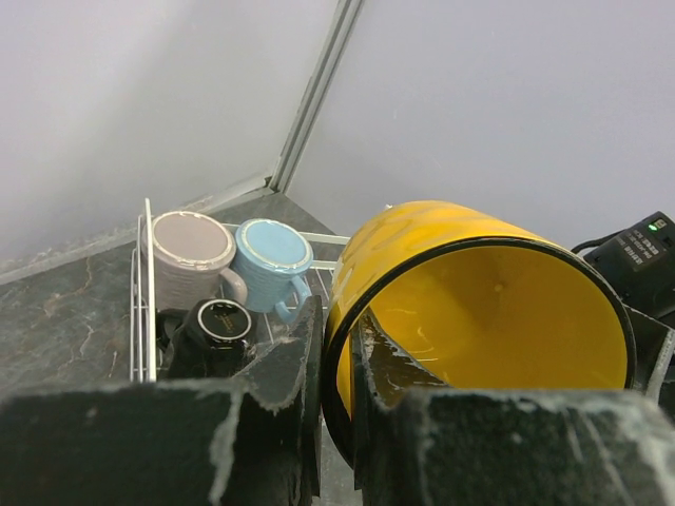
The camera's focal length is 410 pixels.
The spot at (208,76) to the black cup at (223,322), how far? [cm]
Roughly 36.5 centimetres.

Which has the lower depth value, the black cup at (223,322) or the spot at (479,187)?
The black cup at (223,322).

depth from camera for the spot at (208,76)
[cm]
Roughly 55.4 centimetres.

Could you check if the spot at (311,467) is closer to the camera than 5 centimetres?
No.

